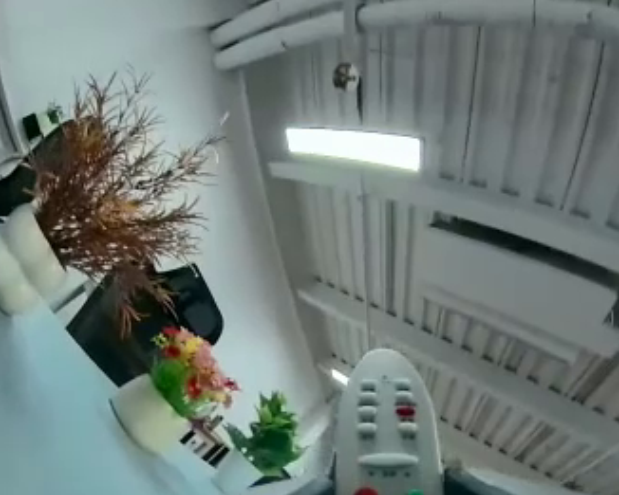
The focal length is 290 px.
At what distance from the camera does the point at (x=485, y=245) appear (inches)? About 77.9 in.
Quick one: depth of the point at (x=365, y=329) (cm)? The camera is 363.4 cm from the point at (x=365, y=329).
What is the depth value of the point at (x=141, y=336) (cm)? Looks like 90.4 cm.
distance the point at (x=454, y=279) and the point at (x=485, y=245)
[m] Around 0.461 m.
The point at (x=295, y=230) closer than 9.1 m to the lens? yes
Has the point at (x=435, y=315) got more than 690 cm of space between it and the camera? no
